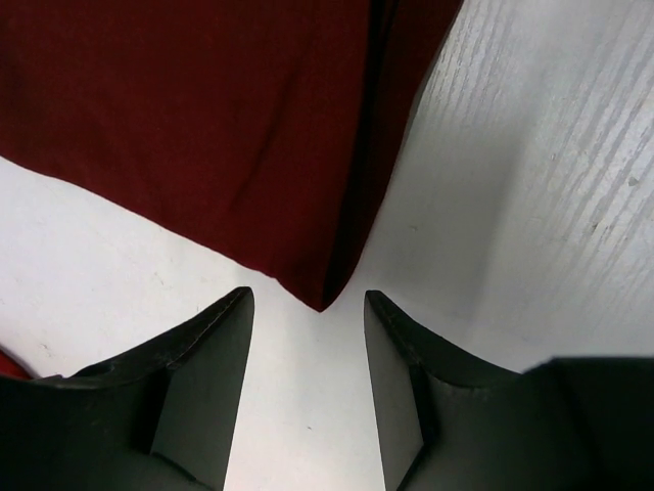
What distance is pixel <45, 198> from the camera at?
227 mm.
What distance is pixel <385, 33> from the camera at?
117 mm.
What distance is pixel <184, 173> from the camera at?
169 mm.
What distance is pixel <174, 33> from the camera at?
144 mm.
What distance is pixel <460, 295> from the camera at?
146 mm.
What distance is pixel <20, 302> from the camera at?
292 mm.
